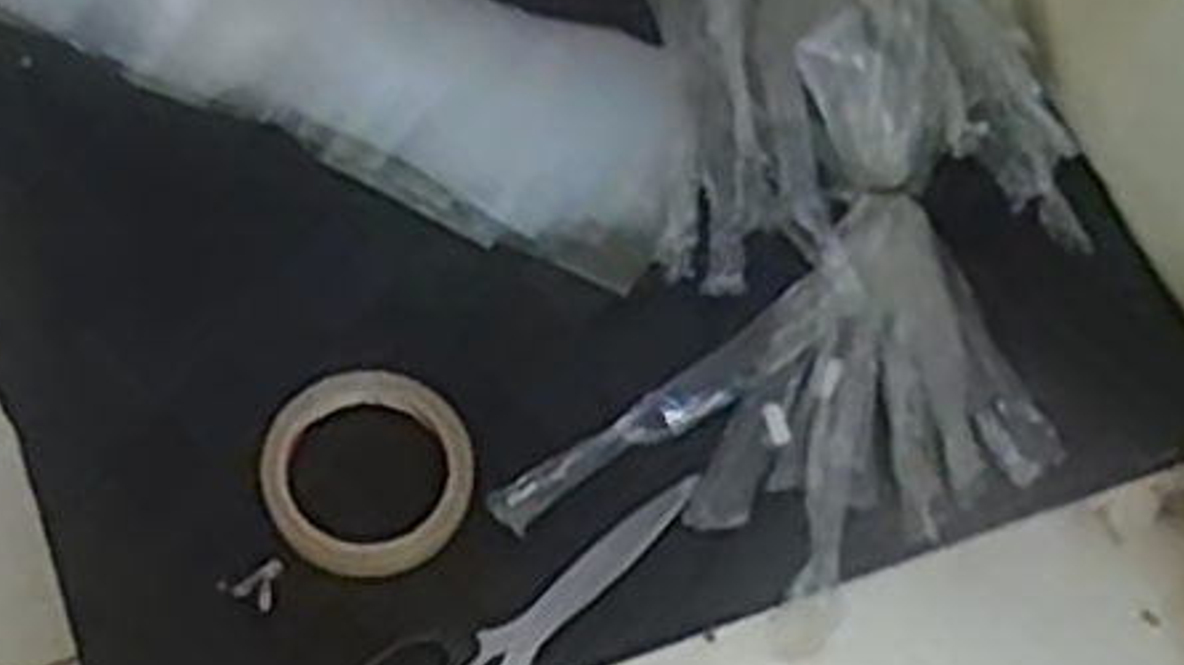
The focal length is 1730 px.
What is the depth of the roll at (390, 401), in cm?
79.8
